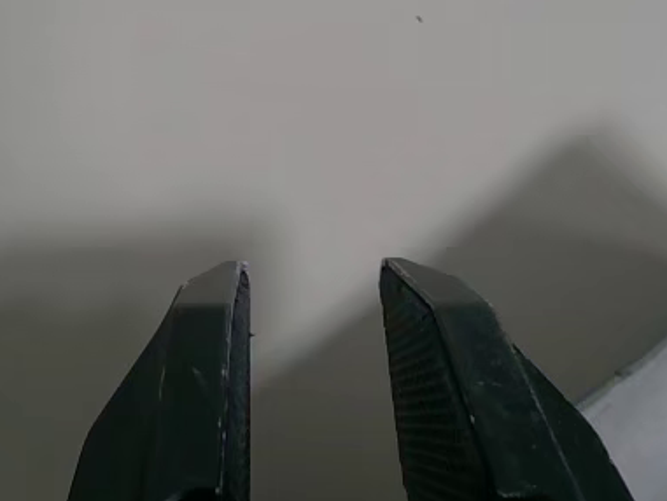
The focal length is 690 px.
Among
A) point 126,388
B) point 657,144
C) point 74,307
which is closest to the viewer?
point 126,388

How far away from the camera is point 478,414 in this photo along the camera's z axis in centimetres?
6.7

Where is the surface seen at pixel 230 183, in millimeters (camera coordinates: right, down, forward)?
(-19, -12, 126)

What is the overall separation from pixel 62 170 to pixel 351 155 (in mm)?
54

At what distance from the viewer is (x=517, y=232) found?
0.460ft

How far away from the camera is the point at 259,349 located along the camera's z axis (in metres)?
0.117

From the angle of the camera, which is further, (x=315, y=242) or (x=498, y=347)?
(x=315, y=242)

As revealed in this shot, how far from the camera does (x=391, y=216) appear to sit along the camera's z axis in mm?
133

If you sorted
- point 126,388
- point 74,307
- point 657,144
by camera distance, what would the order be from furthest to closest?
point 657,144, point 74,307, point 126,388

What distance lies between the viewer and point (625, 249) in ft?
0.477

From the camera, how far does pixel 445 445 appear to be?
0.071m

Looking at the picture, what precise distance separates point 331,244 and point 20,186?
0.187 feet

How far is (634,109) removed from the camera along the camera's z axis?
0.515 feet

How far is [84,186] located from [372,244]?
0.175 feet

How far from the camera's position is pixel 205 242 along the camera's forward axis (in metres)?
0.122

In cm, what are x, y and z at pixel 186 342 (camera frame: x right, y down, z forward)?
(-1.6, 1.0, 7.3)

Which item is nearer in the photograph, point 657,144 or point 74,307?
point 74,307

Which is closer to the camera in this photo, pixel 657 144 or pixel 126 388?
pixel 126 388

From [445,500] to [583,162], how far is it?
0.321 ft

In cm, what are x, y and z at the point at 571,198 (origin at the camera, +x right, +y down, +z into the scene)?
(4.8, -1.1, 14.6)

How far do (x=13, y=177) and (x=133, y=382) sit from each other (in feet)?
0.211

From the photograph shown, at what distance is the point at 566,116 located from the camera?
152 millimetres
